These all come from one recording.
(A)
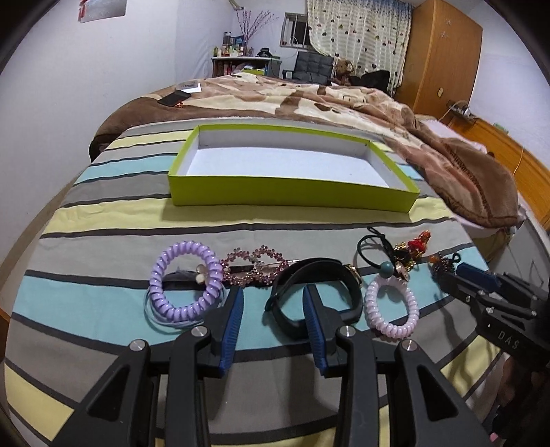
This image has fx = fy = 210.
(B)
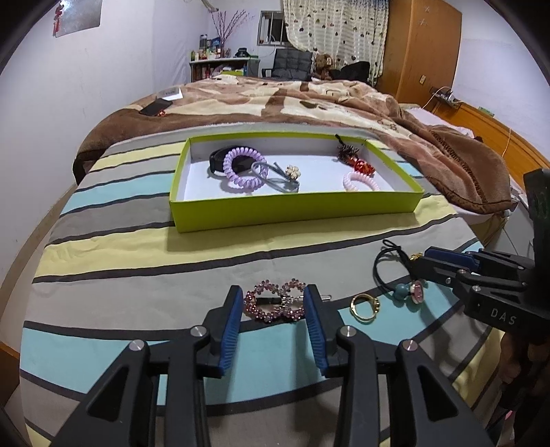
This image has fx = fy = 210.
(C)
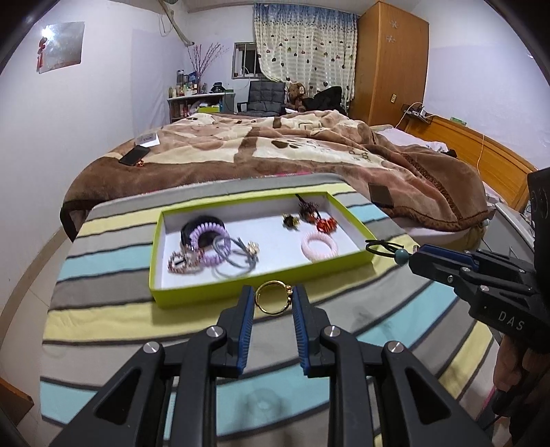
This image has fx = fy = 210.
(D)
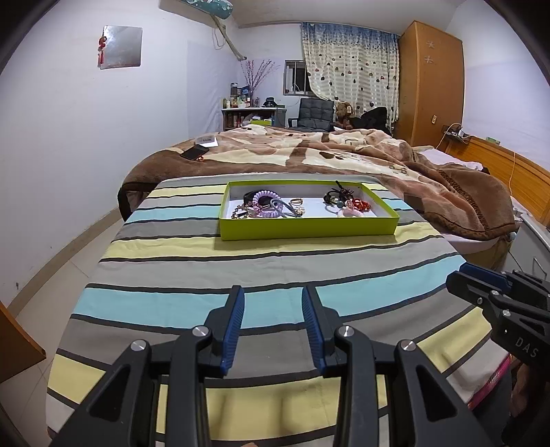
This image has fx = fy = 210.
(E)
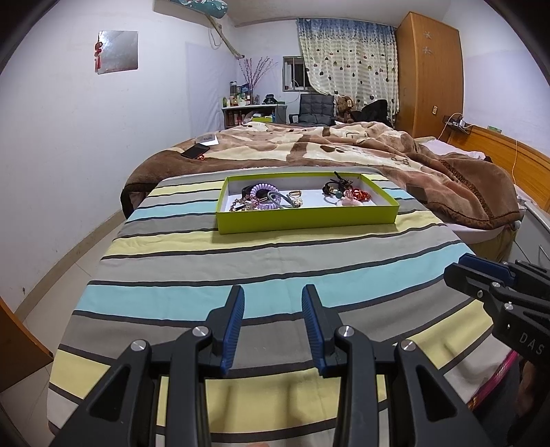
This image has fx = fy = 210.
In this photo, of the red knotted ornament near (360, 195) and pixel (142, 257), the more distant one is the red knotted ornament near (360, 195).
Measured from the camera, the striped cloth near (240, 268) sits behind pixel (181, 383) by 183 millimetres.
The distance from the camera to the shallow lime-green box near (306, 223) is 286 millimetres.
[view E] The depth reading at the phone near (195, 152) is 888 millimetres.
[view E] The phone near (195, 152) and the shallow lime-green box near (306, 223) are 817 millimetres apart.
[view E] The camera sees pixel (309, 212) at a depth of 276 millimetres.
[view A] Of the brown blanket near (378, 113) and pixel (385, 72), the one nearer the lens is the brown blanket near (378, 113).
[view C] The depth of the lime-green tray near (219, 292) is 203 millimetres.
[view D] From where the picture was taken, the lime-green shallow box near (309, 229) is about 286 millimetres away.
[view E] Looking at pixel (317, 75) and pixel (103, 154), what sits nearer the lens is pixel (103, 154).
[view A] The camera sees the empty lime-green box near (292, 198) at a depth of 199 millimetres.
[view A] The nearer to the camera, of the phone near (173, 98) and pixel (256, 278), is pixel (256, 278).
